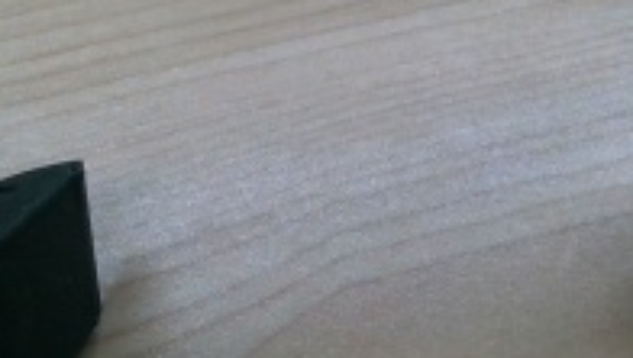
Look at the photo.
**The spot at (515,269) is how far from the camera? No need to be exact.**
0.11 m

**In this picture, how far from the camera is the spot at (563,75)? No need to be exact.**
0.13 m

**Tell me how far into the scene the spot at (395,127) sits, measured from the camera. No need to be exact.**
0.12 m

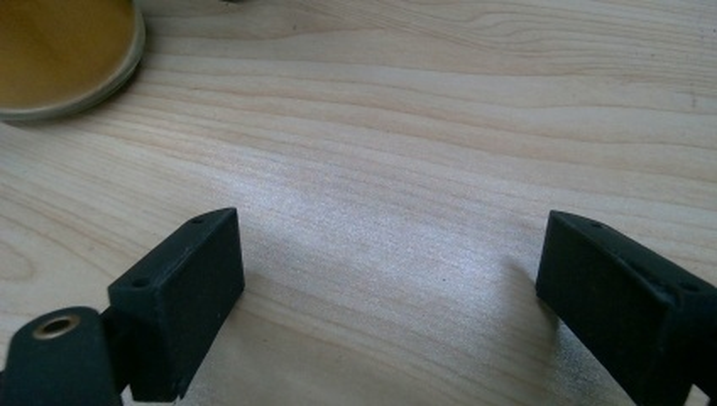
**The spot at (562,131) is how far from the camera? No need to be exact.**
0.11 m

**In this picture, how far from the camera is the spot at (242,117)? No need to be exact.**
0.11 m

**Tell me how far into the scene the spot at (352,230) sits, measured from the camera. No need to be exact.**
0.09 m

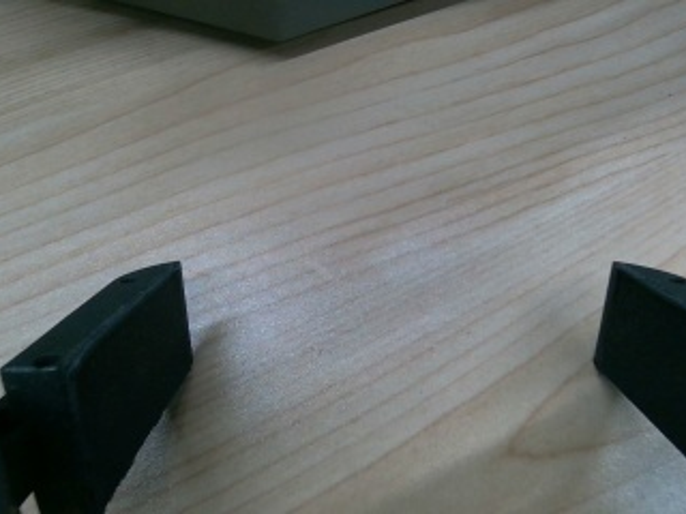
**The spot at (359,270) is how far from the camera? No need to be exact.**
0.11 m

**In this picture, how far from the camera is the spot at (554,337)? No need to be exact.**
0.10 m

**Tell me how far into the scene the spot at (106,326) sits, measured from the camera. No need to be exact.**
0.07 m

